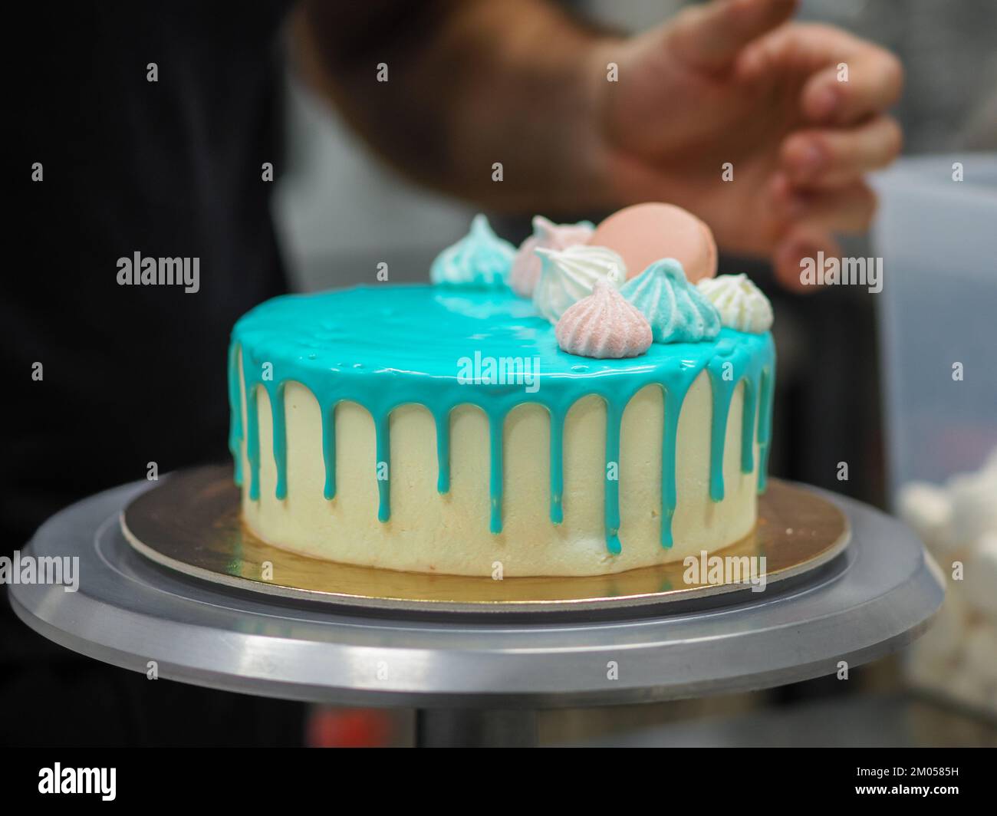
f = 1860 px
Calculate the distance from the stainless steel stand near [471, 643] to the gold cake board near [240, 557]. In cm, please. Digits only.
11.3
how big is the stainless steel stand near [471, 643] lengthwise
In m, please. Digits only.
0.282
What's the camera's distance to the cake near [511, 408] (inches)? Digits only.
24.5
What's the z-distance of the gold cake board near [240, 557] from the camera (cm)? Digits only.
64.5
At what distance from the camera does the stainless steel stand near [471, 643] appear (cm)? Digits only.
57.0
